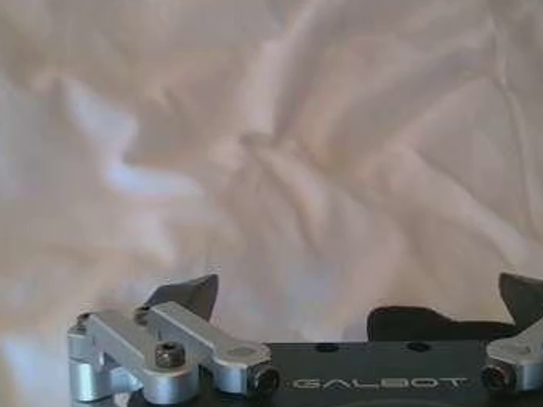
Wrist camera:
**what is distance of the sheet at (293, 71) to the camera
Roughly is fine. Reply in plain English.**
Approximately 44 cm.

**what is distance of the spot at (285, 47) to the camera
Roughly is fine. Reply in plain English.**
Approximately 47 cm.

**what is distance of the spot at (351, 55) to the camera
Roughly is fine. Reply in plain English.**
Approximately 50 cm.

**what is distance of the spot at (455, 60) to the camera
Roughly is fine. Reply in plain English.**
Approximately 59 cm.

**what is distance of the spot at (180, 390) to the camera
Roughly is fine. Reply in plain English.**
Approximately 13 cm.

